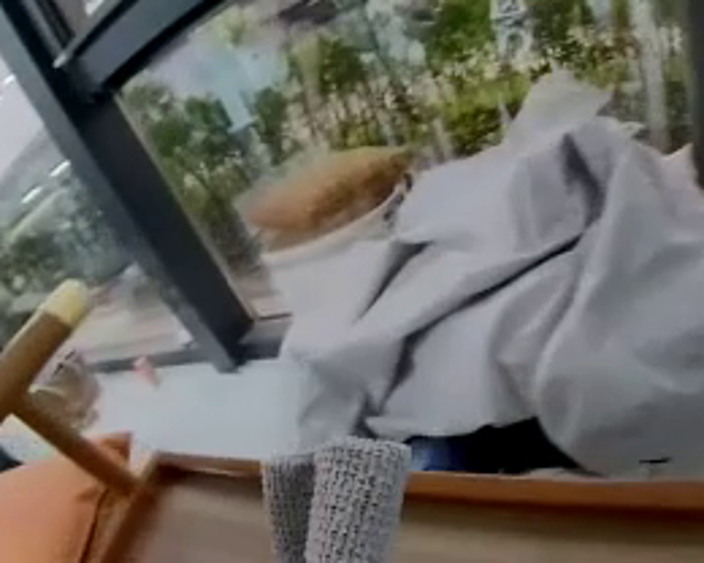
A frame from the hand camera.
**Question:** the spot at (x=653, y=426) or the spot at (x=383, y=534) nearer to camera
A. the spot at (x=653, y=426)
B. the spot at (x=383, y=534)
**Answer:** B

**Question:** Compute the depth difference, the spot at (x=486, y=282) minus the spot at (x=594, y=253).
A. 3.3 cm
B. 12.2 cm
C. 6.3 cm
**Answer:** B

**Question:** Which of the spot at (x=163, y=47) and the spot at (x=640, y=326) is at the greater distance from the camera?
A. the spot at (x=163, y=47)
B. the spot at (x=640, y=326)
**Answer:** A

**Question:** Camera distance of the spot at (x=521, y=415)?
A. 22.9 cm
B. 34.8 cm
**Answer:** B

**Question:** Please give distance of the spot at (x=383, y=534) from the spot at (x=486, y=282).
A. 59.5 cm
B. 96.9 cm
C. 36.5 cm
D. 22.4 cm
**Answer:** C

